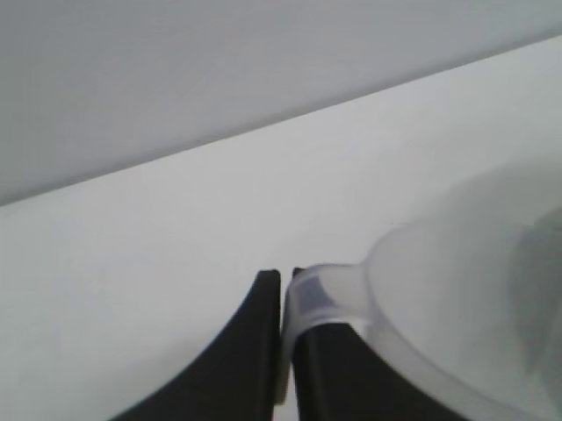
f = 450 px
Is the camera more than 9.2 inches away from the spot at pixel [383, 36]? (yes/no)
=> Yes.
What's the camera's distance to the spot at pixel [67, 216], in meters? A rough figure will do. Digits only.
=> 0.33
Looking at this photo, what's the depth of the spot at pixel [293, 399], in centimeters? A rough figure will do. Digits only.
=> 21
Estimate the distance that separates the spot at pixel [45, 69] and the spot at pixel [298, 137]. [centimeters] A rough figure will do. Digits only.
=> 20
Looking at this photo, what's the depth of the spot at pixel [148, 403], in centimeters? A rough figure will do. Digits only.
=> 6
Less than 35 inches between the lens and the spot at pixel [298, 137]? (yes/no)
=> Yes.
